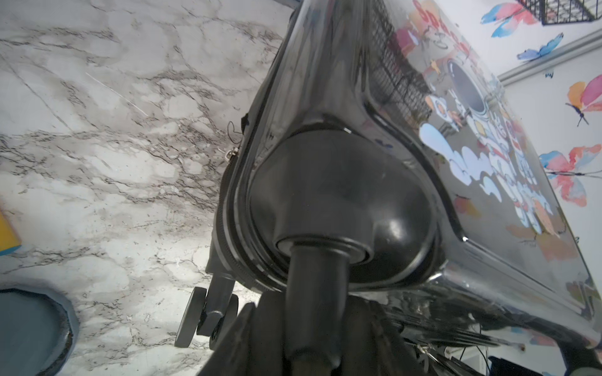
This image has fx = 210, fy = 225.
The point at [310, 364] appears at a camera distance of 6.2 centimetres.
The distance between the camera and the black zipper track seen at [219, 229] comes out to 10.5 centimetres.
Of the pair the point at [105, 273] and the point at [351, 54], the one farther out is the point at [105, 273].
